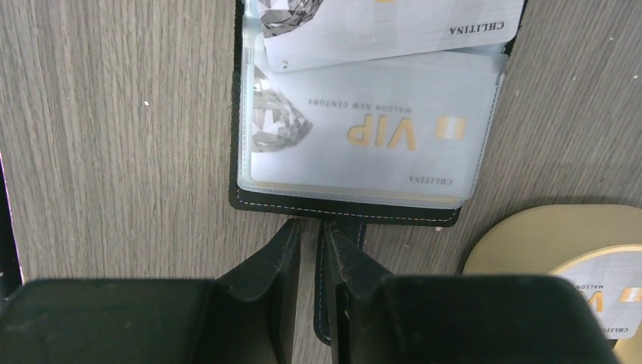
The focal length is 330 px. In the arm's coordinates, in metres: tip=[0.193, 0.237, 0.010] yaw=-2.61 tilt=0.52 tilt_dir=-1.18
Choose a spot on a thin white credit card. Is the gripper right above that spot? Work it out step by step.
Thin white credit card: at (322, 33)
Where the gripper would land: (310, 224)
Error right in the picture: about 0.004 m
Error up in the picture: about 0.079 m
Picture right, in the arm's axes = (cos(yaw), sin(yaw)) = (cos(-2.61), sin(-2.61)) = (-0.862, -0.507)
Picture up, in the arm's axes = (-sin(yaw), cos(yaw)) = (0.507, -0.862)
Move = error right * picture right + error up * picture up = 0.004 * (-0.862, -0.507) + 0.079 * (0.507, -0.862) = (0.037, -0.070) m
Goal = tip + move = (0.193, 0.237) + (0.037, -0.070) = (0.230, 0.167) m
Distance to move = sqrt(0.037^2 + (-0.070)^2) = 0.079 m
Lined up (within 0.02 m)? 0.079 >= 0.02, so no
